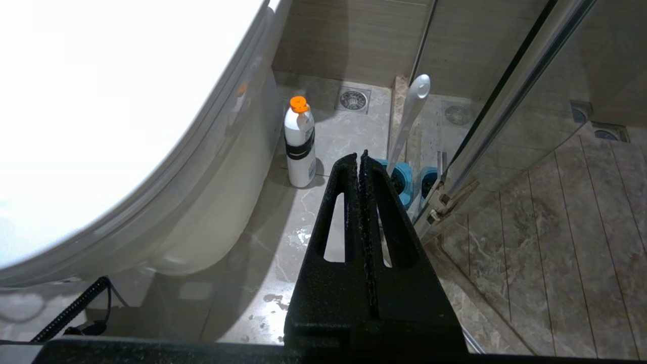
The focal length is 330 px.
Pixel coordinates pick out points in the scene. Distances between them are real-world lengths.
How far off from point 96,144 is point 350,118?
0.64m

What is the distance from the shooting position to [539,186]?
708mm

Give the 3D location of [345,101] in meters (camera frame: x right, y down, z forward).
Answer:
(0.054, -0.224, 0.903)

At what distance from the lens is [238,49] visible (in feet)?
1.30

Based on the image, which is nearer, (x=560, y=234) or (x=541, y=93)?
(x=541, y=93)

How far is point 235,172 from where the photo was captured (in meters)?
0.58

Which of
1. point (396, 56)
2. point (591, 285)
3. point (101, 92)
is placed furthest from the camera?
point (396, 56)

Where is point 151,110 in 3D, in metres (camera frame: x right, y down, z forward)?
(-0.182, -0.075, 0.340)

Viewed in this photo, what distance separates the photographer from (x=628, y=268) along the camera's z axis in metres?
0.60

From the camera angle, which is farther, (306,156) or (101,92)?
(306,156)

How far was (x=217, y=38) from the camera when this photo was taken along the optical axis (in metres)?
0.40

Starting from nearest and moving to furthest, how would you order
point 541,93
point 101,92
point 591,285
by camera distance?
1. point 541,93
2. point 101,92
3. point 591,285

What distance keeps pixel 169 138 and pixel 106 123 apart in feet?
0.22

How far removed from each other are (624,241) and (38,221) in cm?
90.8

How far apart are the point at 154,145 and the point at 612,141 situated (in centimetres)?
96.4

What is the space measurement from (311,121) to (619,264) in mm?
635

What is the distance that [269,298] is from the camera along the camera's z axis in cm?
64.7

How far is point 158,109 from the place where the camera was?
0.34 metres

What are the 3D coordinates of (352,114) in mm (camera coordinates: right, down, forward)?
(70, -184, 877)

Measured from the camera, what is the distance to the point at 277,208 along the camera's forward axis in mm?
747

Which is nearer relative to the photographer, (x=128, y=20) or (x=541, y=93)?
(x=541, y=93)

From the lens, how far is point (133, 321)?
0.64 metres

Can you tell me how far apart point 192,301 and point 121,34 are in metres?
0.49
